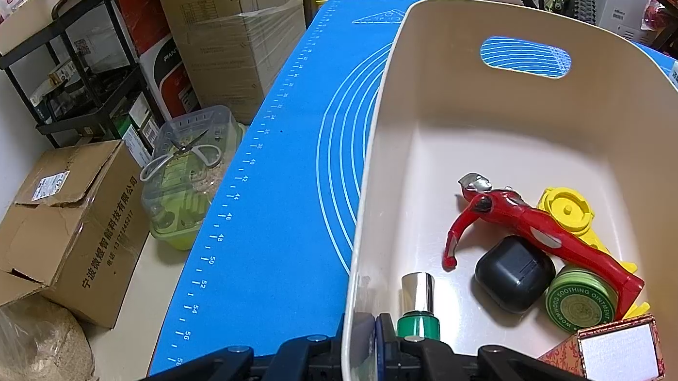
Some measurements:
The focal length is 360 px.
- the beige bin depth value: 262 mm.
- the silver cap at column 416, row 285 z distance from camera: 210 mm.
- gripper opening for the silver cap at column 416, row 285: 19 mm.
- d(the silver cap at column 416, row 285, the beige bin at column 610, row 130): 232 mm.
